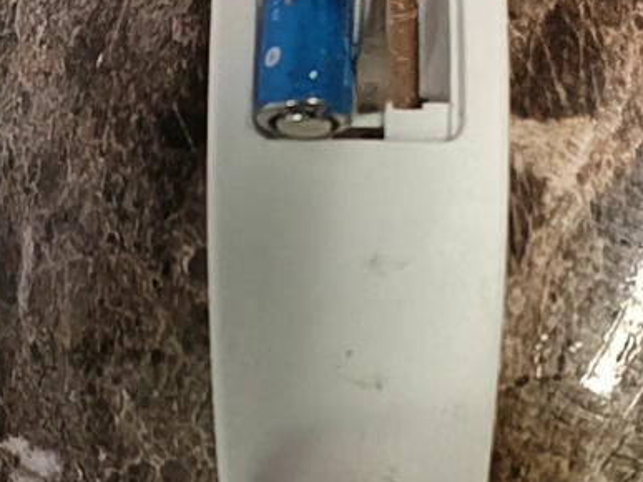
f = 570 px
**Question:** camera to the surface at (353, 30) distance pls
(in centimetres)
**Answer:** It's roughly 6.4 centimetres from the lens.

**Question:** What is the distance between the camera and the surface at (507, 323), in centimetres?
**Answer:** About 8.3 centimetres.

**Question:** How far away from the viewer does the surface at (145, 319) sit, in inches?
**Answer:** The surface at (145, 319) sits about 3.8 inches away.

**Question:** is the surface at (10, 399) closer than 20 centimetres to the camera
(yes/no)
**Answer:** Yes.

